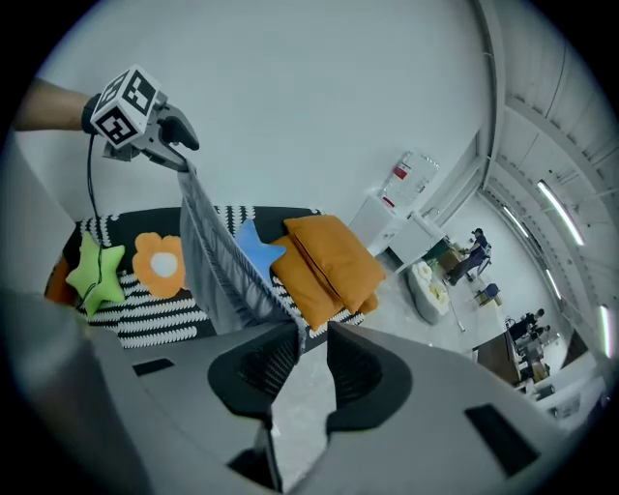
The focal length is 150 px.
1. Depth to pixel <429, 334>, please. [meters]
1.60
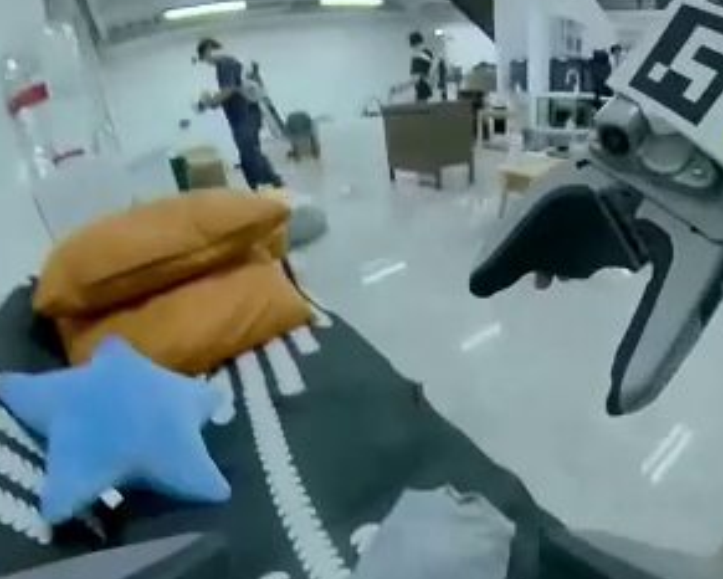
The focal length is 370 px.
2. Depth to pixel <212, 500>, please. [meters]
0.47
